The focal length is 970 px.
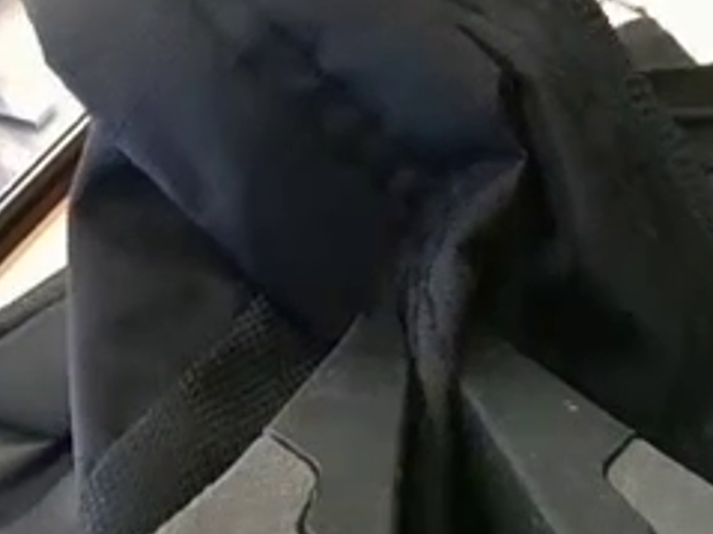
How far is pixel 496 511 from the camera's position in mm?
77

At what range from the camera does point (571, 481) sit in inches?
2.73

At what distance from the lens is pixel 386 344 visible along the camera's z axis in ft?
0.313

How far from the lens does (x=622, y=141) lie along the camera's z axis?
104mm

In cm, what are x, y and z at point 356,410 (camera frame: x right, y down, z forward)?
(0.0, 1.1, 7.9)

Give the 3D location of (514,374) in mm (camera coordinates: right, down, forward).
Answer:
(14, 10, 89)

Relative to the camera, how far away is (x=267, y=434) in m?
0.076

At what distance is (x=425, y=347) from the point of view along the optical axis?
9.7 centimetres

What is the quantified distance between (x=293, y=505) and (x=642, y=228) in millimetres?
58

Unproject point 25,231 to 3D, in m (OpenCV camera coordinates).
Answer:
(-0.185, -0.020, 0.532)

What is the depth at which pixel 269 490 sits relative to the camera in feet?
0.216

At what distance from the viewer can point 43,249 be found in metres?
0.513

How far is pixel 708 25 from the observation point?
36.2cm

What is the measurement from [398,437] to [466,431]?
0.010 metres
